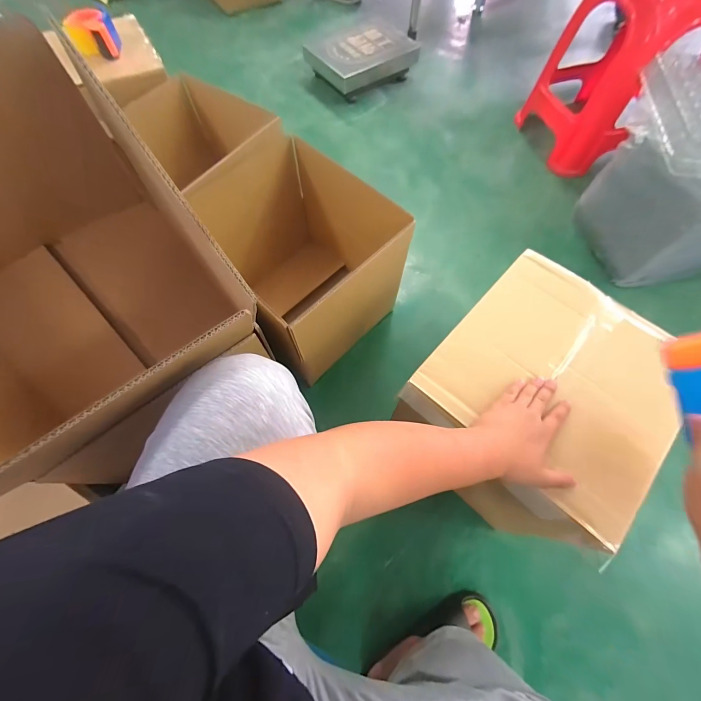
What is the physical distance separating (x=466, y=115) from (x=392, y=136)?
35.1 centimetres

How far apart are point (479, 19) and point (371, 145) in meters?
1.164

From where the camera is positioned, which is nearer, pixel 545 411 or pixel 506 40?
pixel 545 411

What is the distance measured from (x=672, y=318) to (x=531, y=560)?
893mm

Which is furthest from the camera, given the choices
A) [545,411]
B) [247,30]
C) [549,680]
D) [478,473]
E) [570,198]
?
[247,30]

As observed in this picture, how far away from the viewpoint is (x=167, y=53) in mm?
1427

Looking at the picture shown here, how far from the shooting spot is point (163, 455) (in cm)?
32.9

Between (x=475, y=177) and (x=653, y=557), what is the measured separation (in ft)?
3.874

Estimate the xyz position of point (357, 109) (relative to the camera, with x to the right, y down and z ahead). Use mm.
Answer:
(29, -988, 1307)

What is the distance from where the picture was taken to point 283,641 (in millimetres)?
373

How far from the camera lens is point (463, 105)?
134.3 cm

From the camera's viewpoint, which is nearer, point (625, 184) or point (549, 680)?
point (549, 680)

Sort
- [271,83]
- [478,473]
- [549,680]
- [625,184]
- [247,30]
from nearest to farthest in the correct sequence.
[478,473] → [549,680] → [625,184] → [271,83] → [247,30]

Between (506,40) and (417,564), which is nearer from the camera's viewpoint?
(417,564)

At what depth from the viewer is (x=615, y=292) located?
101.1 cm

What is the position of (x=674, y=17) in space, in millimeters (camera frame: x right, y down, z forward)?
(820, -843, 808)

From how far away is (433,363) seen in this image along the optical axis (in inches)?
19.95

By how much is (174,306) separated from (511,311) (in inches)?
27.23

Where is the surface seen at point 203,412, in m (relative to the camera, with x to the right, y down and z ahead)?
(-0.153, 0.064, 0.330)

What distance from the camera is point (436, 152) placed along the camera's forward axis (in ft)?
3.966

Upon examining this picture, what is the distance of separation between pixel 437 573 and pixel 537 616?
0.656 ft

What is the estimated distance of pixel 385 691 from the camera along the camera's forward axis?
1.159 feet

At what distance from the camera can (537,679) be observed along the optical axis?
60.0cm
